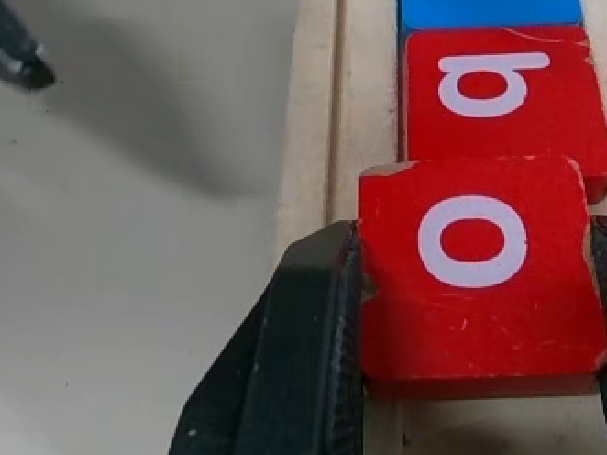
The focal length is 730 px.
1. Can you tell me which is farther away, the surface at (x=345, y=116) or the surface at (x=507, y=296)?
The surface at (x=345, y=116) is more distant.
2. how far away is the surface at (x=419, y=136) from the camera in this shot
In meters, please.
0.108 meters from the camera.
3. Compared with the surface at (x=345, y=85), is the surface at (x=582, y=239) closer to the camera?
Yes.
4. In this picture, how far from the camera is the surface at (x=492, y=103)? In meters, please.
Somewhere near 0.107 meters.
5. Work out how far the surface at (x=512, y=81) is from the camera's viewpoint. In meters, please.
Roughly 0.109 meters.
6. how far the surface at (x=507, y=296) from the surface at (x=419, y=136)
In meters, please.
Estimated: 0.031 meters.
